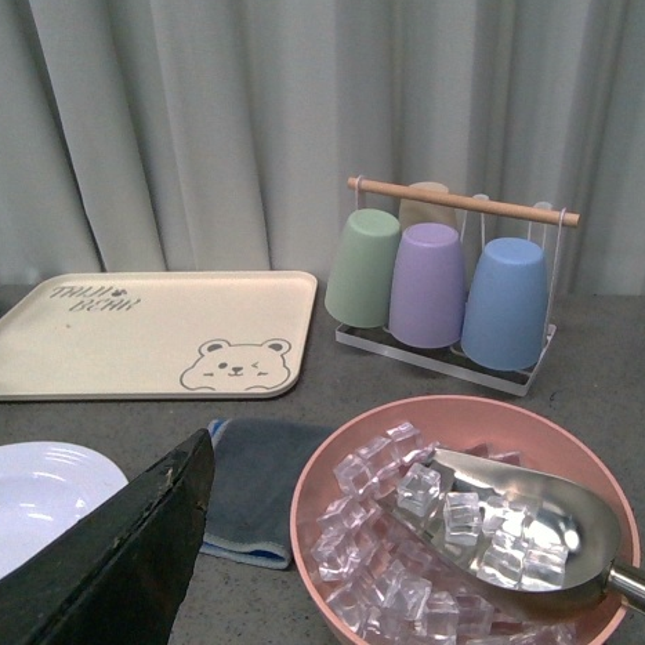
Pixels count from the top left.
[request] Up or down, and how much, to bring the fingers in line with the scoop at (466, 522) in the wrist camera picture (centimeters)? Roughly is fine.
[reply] 20 down
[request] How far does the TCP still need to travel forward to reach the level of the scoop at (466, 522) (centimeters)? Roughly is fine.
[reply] 15
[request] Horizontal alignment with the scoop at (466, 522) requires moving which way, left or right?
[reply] right
